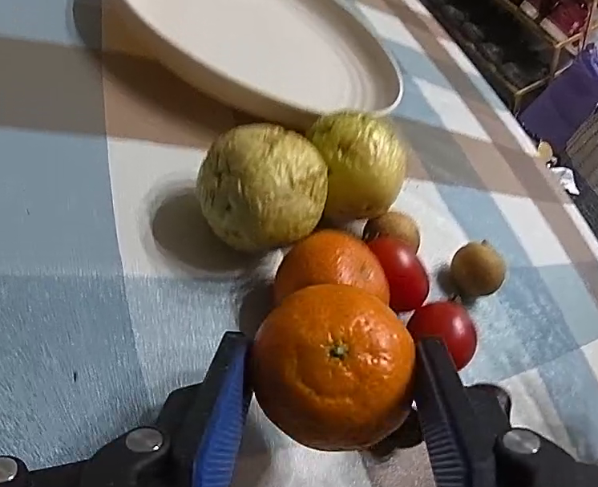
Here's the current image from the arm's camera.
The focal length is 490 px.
I'd like the distance from the camera to the spot at (x=46, y=43).
(A) 41.5 centimetres
(B) 85.4 centimetres
(C) 20.1 centimetres
(D) 9.8 centimetres
Answer:
(C)
how far away is the spot at (x=147, y=433) from the camera in this shot
(A) 8.1 centimetres
(B) 17.1 centimetres
(C) 3.9 centimetres
(D) 35.9 centimetres
Answer:
(A)
Estimate how far from the lens the spot at (x=446, y=286) is.
(A) 11.7 centimetres
(B) 24.6 centimetres
(C) 5.6 centimetres
Answer:
(B)
Tell me the distance from the camera to the spot at (x=588, y=136).
(A) 48.4 centimetres
(B) 105.9 centimetres
Answer:
(B)
Which of the spot at (x=584, y=5) and the spot at (x=2, y=441) is at the front, depth-wise?
(A) the spot at (x=2, y=441)
(B) the spot at (x=584, y=5)
Answer:
(A)
